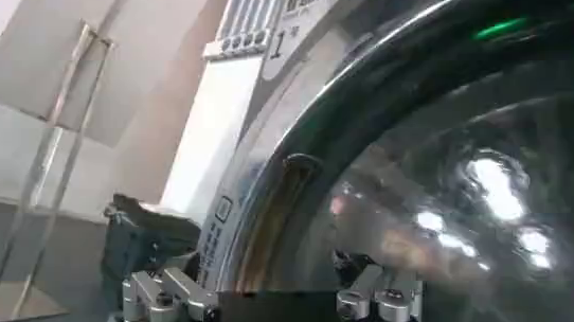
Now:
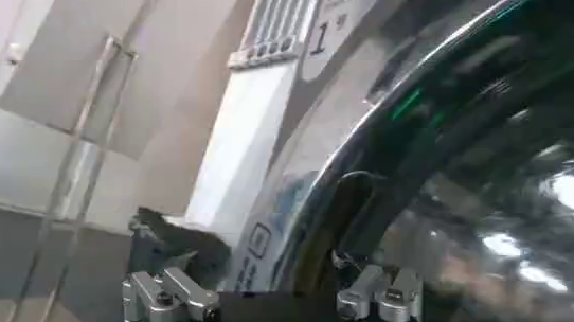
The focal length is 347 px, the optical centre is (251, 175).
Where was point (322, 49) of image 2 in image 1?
[279, 54]
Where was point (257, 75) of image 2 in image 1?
[232, 65]
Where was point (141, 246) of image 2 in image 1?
[117, 232]
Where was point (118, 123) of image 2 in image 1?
[93, 110]
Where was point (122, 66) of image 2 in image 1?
[98, 54]
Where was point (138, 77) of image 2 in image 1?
[114, 65]
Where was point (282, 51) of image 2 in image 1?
[256, 43]
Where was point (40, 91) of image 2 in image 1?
[15, 77]
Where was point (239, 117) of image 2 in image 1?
[215, 106]
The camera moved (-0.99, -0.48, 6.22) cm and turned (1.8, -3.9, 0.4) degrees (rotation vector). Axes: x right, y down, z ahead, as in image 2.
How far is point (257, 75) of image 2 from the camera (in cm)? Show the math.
Match in image 1: (232, 65)
Lens distortion: small
Corrected for the turn = (232, 65) rotated by (-1.8, 3.9, -0.4) degrees = (255, 77)
Parallax in x = 255 - 257 = -2 px, too small to triangulate
Depth by eye: about 186.6 cm
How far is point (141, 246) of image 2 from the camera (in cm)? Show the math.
Match in image 1: (117, 232)
Lens distortion: small
Corrected for the turn = (117, 232) rotated by (-1.8, 3.9, -0.4) degrees = (143, 243)
Parallax in y = 243 - 246 = -3 px, too small to triangulate
Depth by eye: about 153.2 cm
